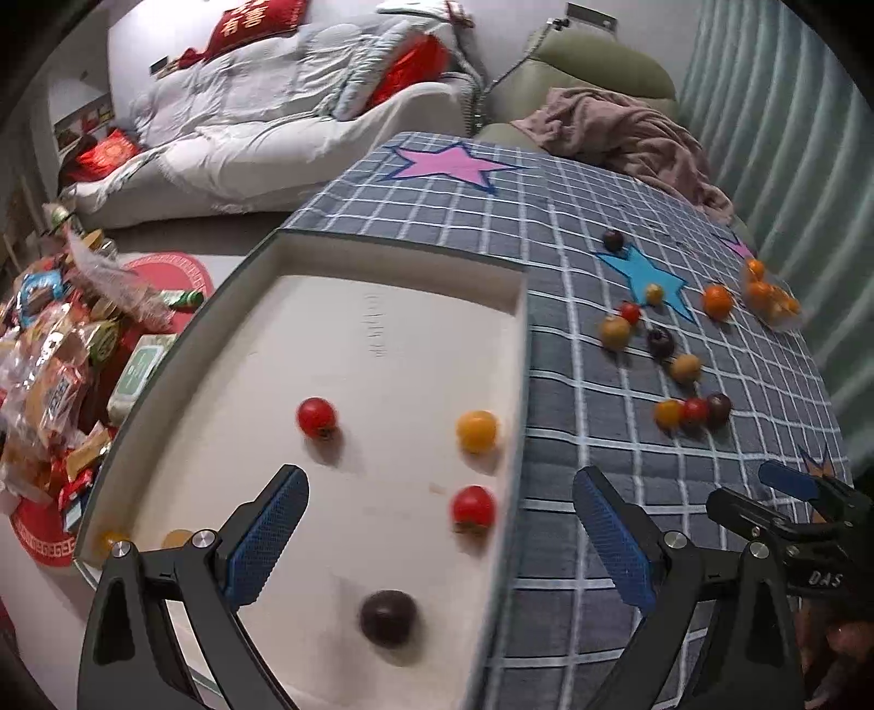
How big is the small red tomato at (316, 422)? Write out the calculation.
Actual span ≈ 2.1 cm
Edge pixels: (316, 397), (316, 438)
Span in the image = 438 − 397 = 41 px
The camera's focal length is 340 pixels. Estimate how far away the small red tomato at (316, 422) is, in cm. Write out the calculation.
Depth = focal length × actual span ÷ span in the image = 340 × 2.1 ÷ 41 = 17.4 cm
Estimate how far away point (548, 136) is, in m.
0.724
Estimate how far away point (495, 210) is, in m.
0.352
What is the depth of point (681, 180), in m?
0.682
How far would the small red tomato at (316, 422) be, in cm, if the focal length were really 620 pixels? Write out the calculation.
Depth = focal length × actual span ÷ span in the image = 620 × 2.1 ÷ 41 = 31.8 cm
